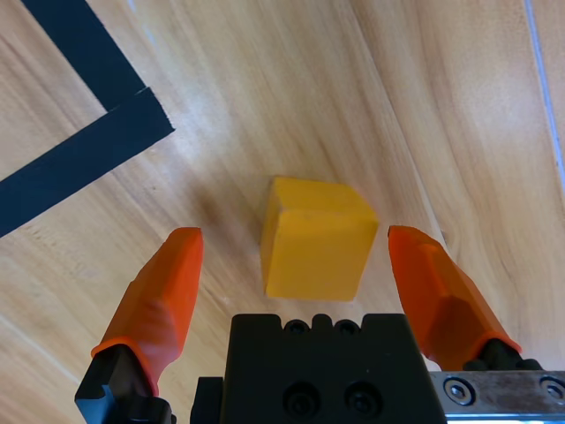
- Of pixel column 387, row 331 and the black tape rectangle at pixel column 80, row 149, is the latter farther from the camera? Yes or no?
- yes
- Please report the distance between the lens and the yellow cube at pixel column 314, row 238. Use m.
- 0.129 m
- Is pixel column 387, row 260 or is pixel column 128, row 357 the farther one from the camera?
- pixel column 387, row 260
